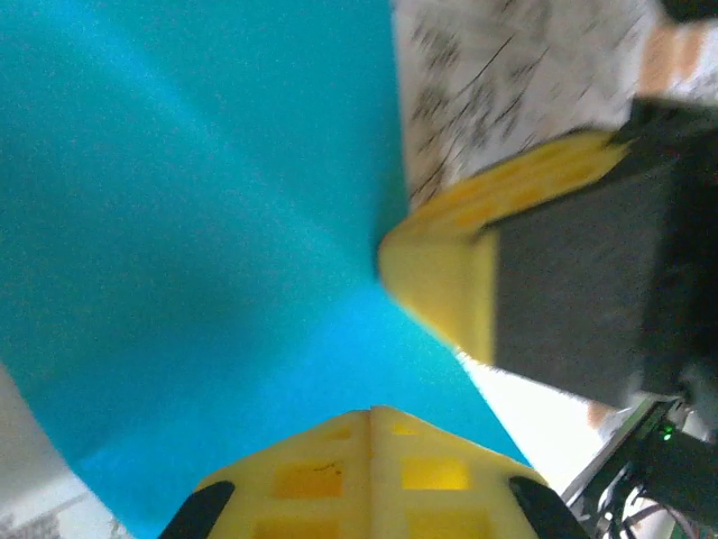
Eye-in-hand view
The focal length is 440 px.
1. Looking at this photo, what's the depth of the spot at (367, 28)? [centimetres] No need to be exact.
That's 10 cm.
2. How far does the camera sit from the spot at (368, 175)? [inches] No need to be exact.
4 in.
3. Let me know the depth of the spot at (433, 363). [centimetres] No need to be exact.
That's 16 cm.
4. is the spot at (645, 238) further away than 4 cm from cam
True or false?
true
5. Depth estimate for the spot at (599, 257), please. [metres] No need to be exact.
I'd say 0.09 m.
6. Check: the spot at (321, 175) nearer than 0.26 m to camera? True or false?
true
